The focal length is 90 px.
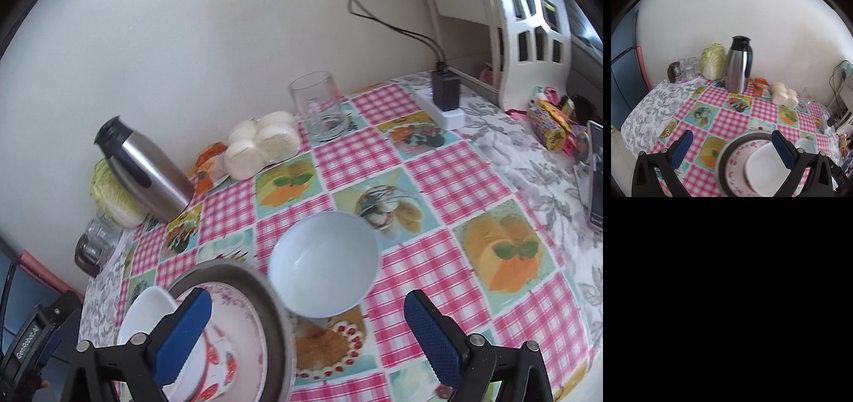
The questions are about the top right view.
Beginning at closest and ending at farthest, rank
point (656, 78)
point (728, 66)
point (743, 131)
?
point (743, 131) → point (728, 66) → point (656, 78)

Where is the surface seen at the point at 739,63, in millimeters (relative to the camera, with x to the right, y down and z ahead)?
(33, -176, 370)

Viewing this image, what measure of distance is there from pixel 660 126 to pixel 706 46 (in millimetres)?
563

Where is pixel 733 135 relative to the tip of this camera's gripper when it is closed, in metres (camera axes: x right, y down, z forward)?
(0.006, 0.073, 0.180)

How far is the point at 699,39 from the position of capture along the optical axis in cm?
50.8

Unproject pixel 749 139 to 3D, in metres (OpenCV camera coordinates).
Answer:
(0.051, 0.100, 0.246)

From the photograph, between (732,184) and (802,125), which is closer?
(732,184)

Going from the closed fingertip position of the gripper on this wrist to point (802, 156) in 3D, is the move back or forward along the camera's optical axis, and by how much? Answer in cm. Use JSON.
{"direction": "back", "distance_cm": 7.7}

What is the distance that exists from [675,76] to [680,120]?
34.3cm

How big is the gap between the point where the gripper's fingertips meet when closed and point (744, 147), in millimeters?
139

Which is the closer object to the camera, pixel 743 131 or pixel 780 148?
pixel 780 148

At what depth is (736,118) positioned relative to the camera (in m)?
0.361

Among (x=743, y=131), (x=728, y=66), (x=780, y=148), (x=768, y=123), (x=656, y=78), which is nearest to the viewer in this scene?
(x=780, y=148)

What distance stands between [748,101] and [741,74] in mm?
128

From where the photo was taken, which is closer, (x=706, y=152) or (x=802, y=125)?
(x=706, y=152)

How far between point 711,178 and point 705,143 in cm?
11.7

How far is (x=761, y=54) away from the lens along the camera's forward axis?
48.2cm

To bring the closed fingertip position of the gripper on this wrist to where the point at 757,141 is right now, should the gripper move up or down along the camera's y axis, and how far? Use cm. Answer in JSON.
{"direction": "down", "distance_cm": 7.1}

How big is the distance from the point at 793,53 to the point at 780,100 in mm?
317

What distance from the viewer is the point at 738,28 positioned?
1.346 ft

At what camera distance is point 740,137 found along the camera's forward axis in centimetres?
24.8

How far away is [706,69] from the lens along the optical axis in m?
0.457

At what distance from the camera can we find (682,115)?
34.9 centimetres

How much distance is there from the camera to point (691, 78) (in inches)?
20.27

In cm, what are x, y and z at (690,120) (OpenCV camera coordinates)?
(-16.1, 6.5, 33.5)

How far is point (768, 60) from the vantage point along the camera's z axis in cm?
49.3

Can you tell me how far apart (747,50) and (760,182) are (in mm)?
413
